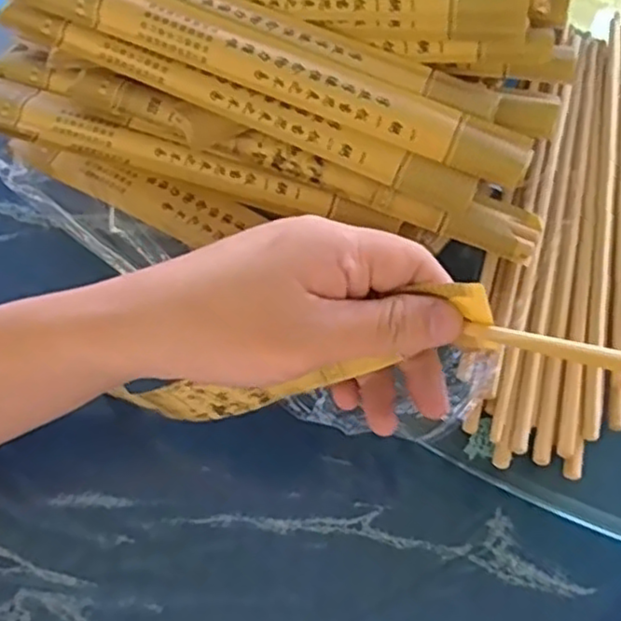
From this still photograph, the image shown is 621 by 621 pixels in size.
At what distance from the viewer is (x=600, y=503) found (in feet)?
1.038

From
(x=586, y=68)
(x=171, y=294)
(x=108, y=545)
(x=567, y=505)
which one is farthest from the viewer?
(x=586, y=68)

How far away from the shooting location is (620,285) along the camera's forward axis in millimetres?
346

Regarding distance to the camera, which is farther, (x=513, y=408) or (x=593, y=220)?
(x=593, y=220)

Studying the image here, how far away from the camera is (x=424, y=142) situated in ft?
1.110

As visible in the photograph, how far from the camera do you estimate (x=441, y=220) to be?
33.6cm

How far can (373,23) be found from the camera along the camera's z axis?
1.149ft

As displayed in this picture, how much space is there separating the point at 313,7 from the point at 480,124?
10.5 centimetres

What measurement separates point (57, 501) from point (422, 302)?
8.52 inches

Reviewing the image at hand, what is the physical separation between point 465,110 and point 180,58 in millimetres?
146

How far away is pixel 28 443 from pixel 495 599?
254mm

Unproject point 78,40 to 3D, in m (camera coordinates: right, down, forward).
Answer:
(-0.121, -0.142, 0.363)

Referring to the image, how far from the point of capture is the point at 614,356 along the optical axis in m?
0.238

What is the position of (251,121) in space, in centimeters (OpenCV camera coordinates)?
(-3.0, -9.6, 35.0)

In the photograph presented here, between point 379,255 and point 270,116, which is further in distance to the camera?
point 270,116

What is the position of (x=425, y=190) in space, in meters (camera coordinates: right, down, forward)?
(0.057, -0.059, 0.335)

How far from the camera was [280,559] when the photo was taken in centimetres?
34.3

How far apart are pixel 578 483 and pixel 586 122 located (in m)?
0.201

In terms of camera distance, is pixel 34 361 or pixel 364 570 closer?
pixel 34 361

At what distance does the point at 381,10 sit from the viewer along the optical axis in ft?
1.135

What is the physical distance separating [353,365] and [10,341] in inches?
5.52

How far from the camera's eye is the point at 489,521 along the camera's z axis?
13.72 inches

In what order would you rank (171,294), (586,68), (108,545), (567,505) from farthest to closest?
(586,68) → (108,545) → (567,505) → (171,294)
